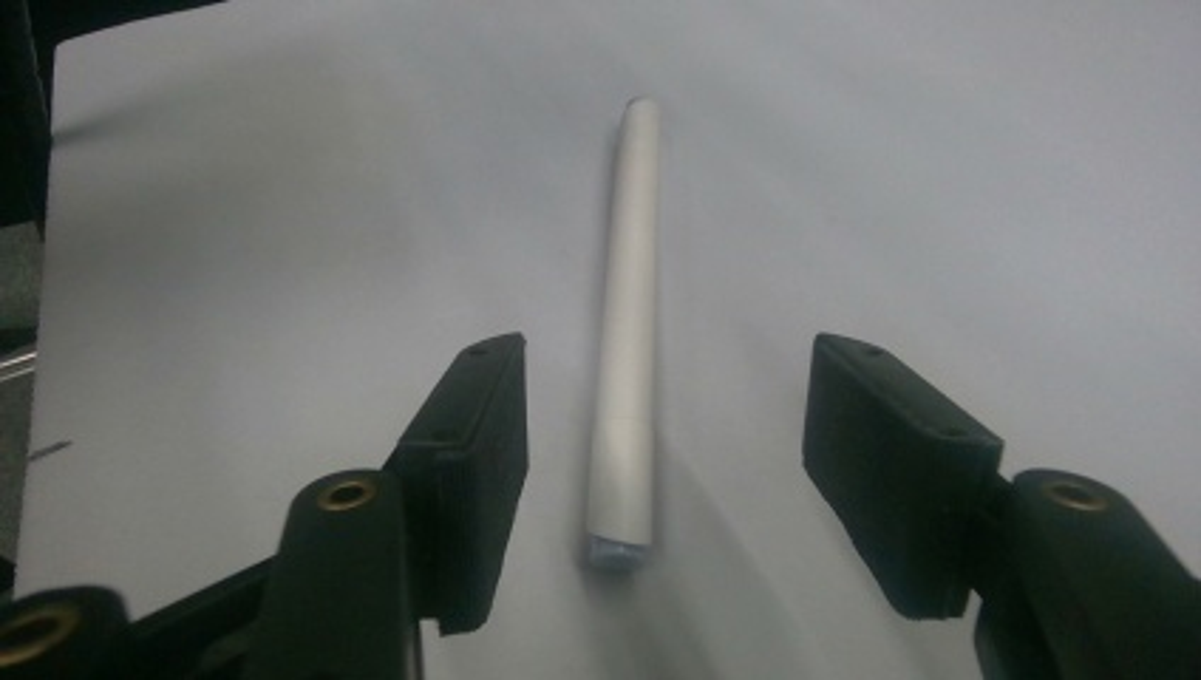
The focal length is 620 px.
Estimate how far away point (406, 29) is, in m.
0.245
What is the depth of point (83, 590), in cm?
5.4
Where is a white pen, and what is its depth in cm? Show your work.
Pixel: (627, 327)
Edges: (601, 333), (655, 335)
Apparent span = √((655 - 601)² + (335 - 333)²) = 54 px
Physical span ≈ 1.3 cm
Depth = focal length · physical span / apparent span = 620 · 1.3 / 54 = 14.9 cm
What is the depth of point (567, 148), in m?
0.199
